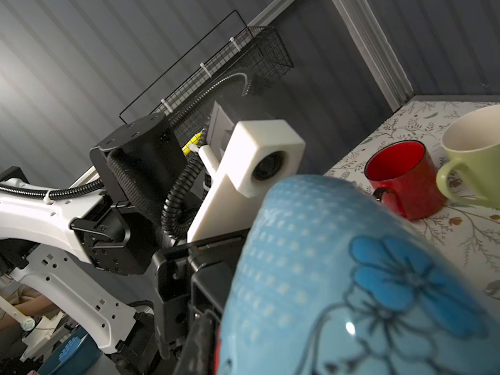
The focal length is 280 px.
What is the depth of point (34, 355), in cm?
112.3
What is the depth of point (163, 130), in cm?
21.3
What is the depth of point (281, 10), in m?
0.67
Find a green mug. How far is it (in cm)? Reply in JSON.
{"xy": [488, 167], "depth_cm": 32.1}
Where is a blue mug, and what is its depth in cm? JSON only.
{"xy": [324, 361], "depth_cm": 5.2}
